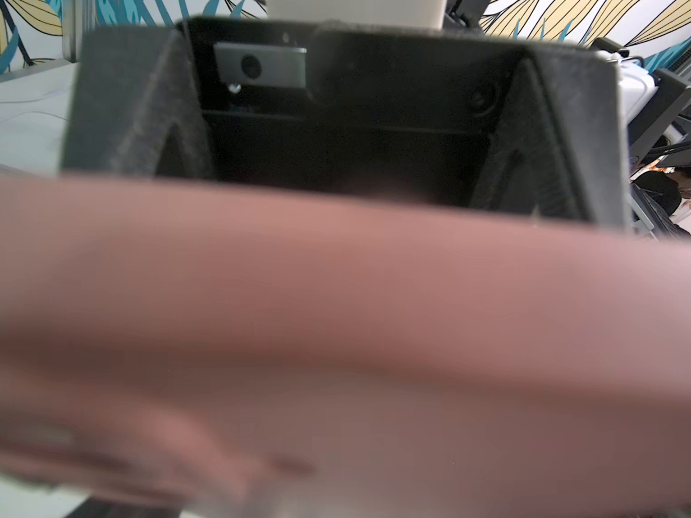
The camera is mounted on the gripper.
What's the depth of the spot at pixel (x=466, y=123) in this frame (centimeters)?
Around 8.1 cm
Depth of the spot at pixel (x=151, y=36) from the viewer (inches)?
Around 2.5 in
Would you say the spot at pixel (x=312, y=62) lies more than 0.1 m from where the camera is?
No
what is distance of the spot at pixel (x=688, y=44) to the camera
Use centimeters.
Around 57.2 cm
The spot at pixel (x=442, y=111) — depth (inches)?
Around 3.1 in
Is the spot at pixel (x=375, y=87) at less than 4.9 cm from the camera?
No
